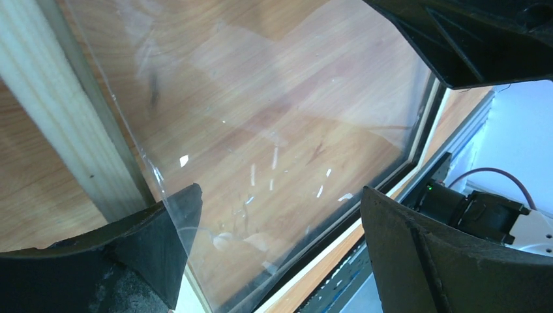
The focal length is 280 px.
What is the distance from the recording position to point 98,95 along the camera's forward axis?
0.298 feet

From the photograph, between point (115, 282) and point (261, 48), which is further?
point (261, 48)

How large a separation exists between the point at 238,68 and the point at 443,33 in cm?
10.7

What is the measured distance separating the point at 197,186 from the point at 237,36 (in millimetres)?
93

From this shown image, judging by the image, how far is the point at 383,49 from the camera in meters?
0.256

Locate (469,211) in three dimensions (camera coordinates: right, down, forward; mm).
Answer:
(290, 81, 432)

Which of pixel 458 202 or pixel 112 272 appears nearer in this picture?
pixel 112 272

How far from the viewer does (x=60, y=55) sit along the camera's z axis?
0.255 ft

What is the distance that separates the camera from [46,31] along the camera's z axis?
0.074 meters

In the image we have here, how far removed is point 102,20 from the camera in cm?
11.4

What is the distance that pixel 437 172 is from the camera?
20.10 inches

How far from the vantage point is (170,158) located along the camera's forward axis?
0.158 meters

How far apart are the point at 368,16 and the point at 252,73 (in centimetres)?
11.9

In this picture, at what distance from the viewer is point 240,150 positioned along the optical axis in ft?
0.625

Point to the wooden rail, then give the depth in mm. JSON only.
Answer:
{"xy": [72, 130], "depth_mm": 87}

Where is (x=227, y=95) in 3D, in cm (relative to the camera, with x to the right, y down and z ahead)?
(-3.2, -3.8, 16.7)

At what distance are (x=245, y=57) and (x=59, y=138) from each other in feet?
0.350

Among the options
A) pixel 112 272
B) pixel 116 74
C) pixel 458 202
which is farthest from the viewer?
pixel 458 202
